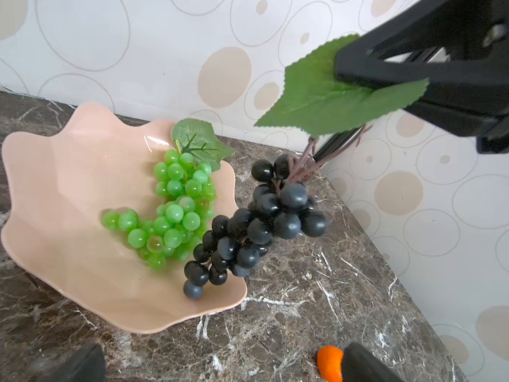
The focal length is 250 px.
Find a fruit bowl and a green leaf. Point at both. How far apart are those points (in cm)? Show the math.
Fruit bowl: pixel (80, 172), depth ≈ 26.5 cm
Green leaf: pixel (194, 137), depth ≈ 29.8 cm
Difference in the image plane ≈ 12.8 cm
Depth difference = 29.8 - 26.5 = 3.3 cm
Total distance = √(difference in the image plane² + depth difference²) = √(12.8² + 3.3²) = 13.2 cm
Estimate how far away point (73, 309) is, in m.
0.22
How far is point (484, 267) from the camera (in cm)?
51.1
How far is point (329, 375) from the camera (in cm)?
29.7
